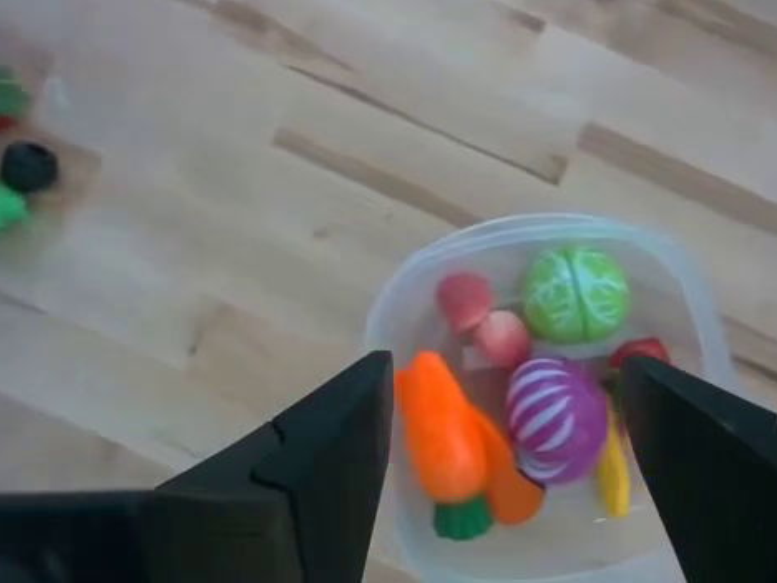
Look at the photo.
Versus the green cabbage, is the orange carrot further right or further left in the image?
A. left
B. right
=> A. left
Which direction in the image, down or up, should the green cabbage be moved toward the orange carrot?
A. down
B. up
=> A. down
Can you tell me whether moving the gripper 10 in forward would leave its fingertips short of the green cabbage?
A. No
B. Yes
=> A. No
